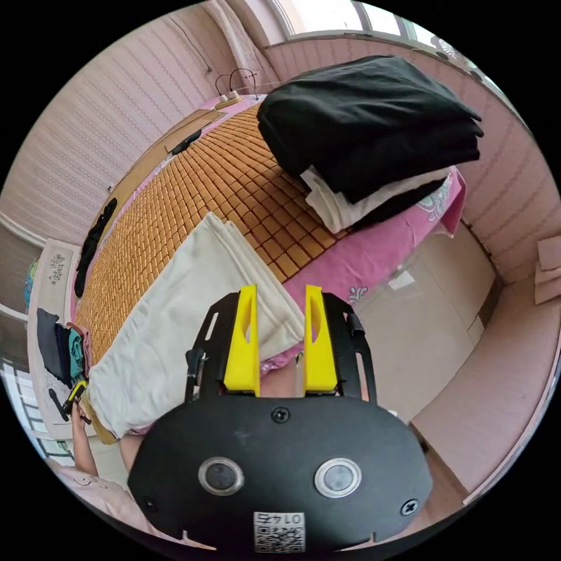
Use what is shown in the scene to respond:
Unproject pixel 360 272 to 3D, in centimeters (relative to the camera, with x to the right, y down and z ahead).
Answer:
(12.2, -2.2, 23.5)

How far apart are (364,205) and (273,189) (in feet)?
0.611

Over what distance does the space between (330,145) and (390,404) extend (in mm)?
926

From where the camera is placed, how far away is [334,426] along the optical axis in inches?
1.56

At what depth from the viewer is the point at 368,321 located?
66.6 cm

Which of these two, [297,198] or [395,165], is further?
[297,198]

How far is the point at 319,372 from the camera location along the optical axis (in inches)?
2.47

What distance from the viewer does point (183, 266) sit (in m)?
0.304

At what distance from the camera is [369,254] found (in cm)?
23.3

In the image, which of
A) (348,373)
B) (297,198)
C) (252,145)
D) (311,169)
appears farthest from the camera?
(252,145)

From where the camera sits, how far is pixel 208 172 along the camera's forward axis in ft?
1.289

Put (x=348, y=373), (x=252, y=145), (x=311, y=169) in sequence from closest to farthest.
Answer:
(x=348, y=373) → (x=311, y=169) → (x=252, y=145)

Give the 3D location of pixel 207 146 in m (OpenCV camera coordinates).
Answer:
(-0.292, -0.542, 0.460)

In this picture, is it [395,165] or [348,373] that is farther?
[395,165]

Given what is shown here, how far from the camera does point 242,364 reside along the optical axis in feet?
0.217

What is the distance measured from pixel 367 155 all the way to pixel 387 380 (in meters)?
0.817

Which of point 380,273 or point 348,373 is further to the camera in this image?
point 380,273

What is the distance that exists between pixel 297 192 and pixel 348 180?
156 millimetres

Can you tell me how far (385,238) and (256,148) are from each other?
1.376ft

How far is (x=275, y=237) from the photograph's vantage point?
274 mm

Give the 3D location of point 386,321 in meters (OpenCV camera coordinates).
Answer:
(0.472, 0.156, 0.642)

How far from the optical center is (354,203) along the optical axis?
0.196m

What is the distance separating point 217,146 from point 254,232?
467 mm
